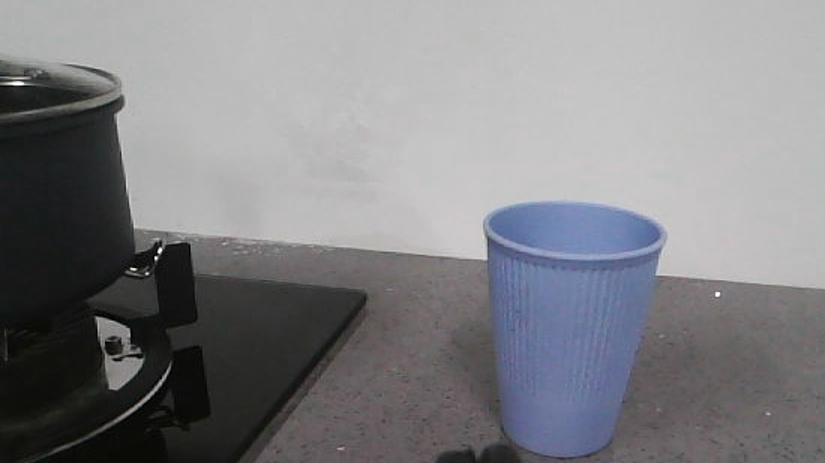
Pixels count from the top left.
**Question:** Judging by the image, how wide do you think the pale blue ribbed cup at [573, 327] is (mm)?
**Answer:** about 67 millimetres

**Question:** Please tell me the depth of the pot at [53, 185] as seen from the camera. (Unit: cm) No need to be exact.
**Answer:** about 31 centimetres

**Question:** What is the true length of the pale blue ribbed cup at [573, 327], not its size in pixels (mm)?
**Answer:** about 122 millimetres

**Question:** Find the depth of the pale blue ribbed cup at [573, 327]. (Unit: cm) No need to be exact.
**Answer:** about 31 centimetres

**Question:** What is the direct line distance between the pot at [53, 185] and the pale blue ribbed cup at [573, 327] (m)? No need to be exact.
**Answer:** about 0.22 metres

